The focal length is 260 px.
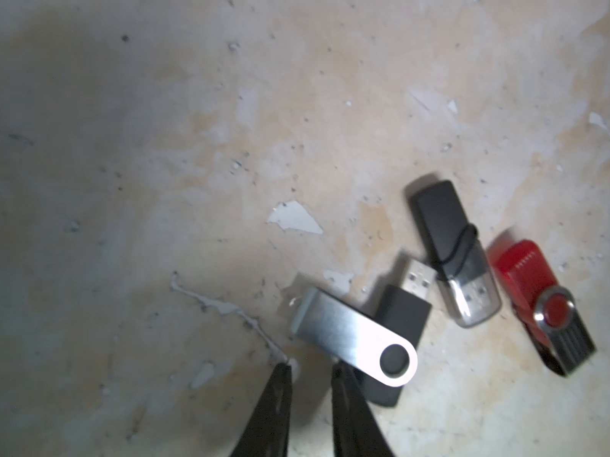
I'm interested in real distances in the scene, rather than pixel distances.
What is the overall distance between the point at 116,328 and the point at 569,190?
0.185 metres

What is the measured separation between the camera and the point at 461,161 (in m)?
0.102

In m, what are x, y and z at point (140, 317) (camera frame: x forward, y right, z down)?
(0.091, -0.056, 0.028)

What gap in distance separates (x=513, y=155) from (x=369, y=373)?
0.102 m

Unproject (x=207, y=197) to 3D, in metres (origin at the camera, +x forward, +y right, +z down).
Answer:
(0.093, -0.034, -0.010)

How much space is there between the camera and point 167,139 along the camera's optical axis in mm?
92

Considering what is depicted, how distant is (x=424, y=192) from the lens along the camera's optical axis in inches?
3.72

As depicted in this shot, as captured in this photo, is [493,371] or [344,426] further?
[493,371]

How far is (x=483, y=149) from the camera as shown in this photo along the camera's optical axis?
10.2cm

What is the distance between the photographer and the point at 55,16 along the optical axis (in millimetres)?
89

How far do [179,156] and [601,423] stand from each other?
0.673ft

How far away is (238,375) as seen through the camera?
93 millimetres

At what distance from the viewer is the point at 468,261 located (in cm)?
9.4

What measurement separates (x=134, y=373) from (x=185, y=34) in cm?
11.1

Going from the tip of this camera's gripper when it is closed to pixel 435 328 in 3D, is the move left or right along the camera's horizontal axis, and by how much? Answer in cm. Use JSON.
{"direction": "right", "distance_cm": 4.7}

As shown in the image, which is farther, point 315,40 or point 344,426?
point 315,40

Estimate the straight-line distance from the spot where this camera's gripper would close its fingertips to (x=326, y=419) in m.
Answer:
0.017

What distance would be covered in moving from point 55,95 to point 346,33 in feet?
0.336

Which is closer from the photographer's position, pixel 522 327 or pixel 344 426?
pixel 344 426

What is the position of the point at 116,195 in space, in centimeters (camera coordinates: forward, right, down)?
(9.0, -6.4, -1.1)

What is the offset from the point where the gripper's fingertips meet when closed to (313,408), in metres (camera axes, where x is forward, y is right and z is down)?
(0.000, -0.001, 0.012)

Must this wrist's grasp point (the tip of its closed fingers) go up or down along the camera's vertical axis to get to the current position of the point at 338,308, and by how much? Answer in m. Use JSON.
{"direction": "up", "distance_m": 0.024}

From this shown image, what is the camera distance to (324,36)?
97mm

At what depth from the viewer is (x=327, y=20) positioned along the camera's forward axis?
97mm

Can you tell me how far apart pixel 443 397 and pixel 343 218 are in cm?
7.9
